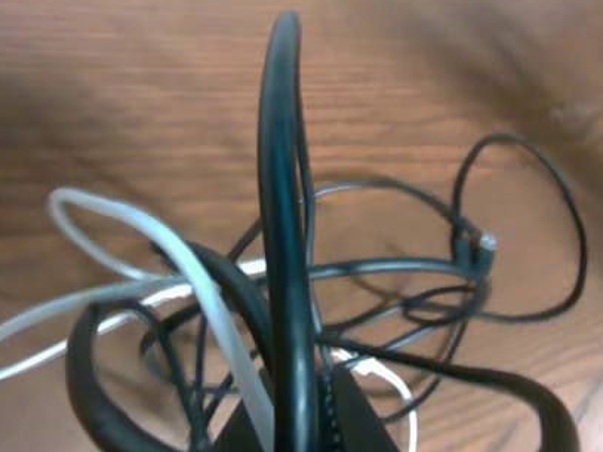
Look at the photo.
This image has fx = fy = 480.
[INFO] the surface at (240, 246) distance to camera: 28.9 cm
[INFO] the surface at (144, 393) observed depth: 24.5 cm
[INFO] depth to the surface at (6, 276): 23.6 cm
